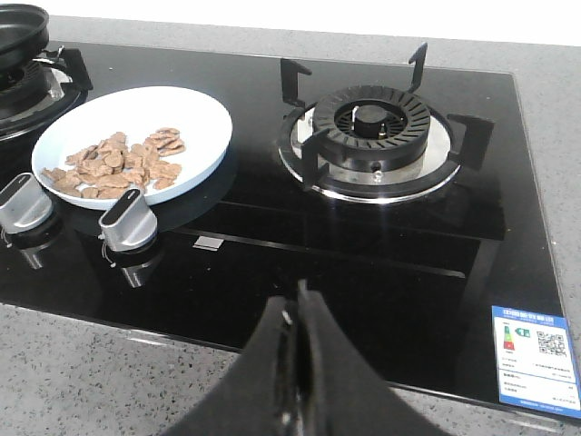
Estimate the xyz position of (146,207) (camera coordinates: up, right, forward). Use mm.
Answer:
(1, -115, 348)

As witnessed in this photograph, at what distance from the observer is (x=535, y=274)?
0.315m

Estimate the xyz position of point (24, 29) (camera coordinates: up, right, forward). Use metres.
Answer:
(0.218, -0.328, 0.545)

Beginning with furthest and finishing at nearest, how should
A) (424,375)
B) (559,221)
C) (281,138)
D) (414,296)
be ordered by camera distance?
(281,138), (559,221), (414,296), (424,375)

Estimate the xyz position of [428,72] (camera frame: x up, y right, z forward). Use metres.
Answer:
(0.166, 0.164, 0.544)

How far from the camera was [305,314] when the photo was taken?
100 millimetres

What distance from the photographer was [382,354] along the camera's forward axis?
27.9 centimetres

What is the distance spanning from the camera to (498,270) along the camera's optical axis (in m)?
0.320

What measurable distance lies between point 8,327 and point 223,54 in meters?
0.432

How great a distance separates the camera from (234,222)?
36.9 centimetres

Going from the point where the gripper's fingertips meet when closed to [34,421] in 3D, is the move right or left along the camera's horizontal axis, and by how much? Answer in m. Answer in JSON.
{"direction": "left", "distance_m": 0.155}

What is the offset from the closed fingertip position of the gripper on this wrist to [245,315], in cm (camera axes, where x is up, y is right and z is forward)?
(-4.1, -3.4, 18.7)

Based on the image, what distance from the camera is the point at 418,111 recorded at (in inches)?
16.32

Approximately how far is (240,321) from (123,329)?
0.264ft

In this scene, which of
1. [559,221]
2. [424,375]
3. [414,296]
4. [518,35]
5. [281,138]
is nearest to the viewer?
[424,375]

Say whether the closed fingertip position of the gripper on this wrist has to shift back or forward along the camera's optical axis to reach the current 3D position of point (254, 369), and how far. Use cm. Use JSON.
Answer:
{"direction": "back", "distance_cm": 3.8}

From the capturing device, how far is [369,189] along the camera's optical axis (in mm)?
373

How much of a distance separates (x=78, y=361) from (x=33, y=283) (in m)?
0.084

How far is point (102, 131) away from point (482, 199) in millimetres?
380

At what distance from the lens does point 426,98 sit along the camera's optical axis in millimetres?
499

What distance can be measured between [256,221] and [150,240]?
3.36 inches

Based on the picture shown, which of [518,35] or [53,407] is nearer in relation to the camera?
[53,407]

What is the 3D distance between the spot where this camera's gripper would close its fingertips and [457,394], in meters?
0.186

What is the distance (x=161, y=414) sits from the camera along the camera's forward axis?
0.266 metres

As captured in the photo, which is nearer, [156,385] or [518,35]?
[156,385]

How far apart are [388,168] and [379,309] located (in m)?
0.135

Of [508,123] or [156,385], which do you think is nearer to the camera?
[156,385]
